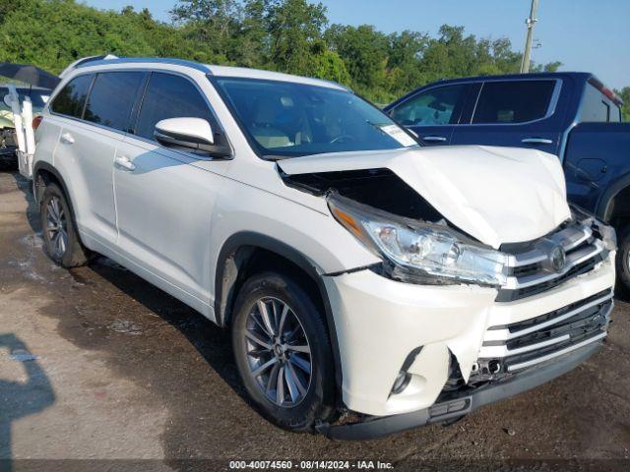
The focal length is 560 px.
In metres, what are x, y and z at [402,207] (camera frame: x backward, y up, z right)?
(-2.69, 0.14, 0.42)

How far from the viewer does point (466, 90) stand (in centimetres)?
598

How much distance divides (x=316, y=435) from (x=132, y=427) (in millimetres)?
948

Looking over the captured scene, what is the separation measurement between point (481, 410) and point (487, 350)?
3.20 feet

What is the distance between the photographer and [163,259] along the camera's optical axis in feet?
11.7

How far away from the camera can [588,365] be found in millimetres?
3717

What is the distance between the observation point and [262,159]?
2.96 metres

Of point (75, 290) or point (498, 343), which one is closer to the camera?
point (498, 343)

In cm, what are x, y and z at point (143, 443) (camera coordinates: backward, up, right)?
(-273, -102, -84)

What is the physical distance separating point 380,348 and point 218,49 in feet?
169

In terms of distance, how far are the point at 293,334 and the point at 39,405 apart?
1482 mm

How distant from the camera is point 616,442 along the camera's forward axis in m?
2.87

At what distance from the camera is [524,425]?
9.85 ft

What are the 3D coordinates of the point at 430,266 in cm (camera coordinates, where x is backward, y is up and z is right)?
(-230, -13, 48)

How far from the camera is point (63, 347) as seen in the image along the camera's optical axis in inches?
146

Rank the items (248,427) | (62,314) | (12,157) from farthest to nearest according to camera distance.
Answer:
1. (12,157)
2. (62,314)
3. (248,427)

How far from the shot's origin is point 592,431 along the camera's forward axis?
297 centimetres

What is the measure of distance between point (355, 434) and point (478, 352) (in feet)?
2.07

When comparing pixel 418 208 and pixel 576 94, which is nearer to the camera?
pixel 418 208

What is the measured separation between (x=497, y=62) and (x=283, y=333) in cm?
8329

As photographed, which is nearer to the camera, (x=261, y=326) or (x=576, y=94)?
(x=261, y=326)

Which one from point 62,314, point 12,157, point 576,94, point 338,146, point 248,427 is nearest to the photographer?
point 248,427

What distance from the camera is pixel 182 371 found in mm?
3469
